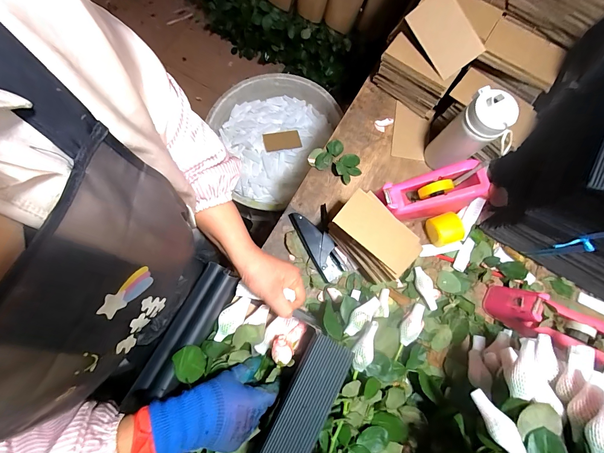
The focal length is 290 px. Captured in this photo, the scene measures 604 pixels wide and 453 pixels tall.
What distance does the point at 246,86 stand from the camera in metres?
1.175

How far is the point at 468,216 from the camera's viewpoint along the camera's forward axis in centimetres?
57.7

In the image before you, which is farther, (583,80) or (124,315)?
(583,80)

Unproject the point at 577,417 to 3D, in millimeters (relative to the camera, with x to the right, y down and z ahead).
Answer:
(317, 220, 338)

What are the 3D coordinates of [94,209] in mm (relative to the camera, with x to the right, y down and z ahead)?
(-146, -12, 206)

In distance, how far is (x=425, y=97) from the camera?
0.606 metres

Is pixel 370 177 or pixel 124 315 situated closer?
pixel 124 315

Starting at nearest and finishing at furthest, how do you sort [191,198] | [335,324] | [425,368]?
[191,198] → [335,324] → [425,368]

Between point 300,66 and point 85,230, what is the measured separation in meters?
1.481

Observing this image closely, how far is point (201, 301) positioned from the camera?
46.6cm

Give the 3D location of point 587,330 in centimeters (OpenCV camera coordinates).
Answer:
(47.1, 17.2, 48.3)

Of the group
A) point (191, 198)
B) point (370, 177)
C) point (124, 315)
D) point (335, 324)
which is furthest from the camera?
point (370, 177)

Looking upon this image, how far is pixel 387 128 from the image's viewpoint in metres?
0.641

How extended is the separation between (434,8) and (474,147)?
265 mm

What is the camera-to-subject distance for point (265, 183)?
1.084 m

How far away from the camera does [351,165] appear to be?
24.52 inches

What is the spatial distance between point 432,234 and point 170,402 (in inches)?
20.08

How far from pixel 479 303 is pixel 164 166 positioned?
1.972 ft

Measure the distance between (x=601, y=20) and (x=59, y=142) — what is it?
2.445 feet

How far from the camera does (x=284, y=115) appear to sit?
120.3 centimetres

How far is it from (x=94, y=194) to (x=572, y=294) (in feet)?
2.584

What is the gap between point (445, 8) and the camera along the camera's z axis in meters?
0.533

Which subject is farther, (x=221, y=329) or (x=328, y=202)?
(x=328, y=202)
